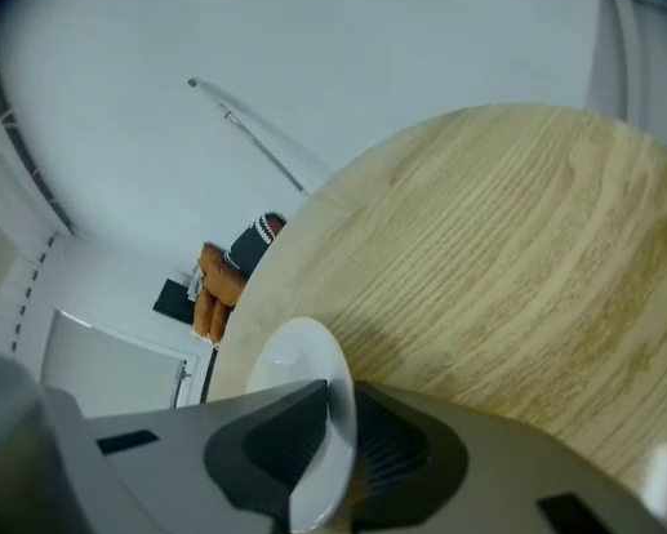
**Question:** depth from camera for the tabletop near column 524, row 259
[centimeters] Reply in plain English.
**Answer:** Looking through the camera, the tabletop near column 524, row 259 is about 6.8 cm away.

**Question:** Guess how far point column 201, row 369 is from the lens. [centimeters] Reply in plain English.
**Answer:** Point column 201, row 369 appears at a camera distance of 242.6 cm.

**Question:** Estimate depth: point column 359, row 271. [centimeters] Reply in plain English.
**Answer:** The distance between the lens and point column 359, row 271 is 15.0 cm.

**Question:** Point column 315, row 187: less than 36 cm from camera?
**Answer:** No

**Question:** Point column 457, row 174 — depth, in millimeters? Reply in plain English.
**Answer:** The z-distance from the camera to point column 457, row 174 is 122 mm.

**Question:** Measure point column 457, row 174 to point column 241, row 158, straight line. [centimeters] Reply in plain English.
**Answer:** The actual distance between point column 457, row 174 and point column 241, row 158 is close to 76.2 cm.

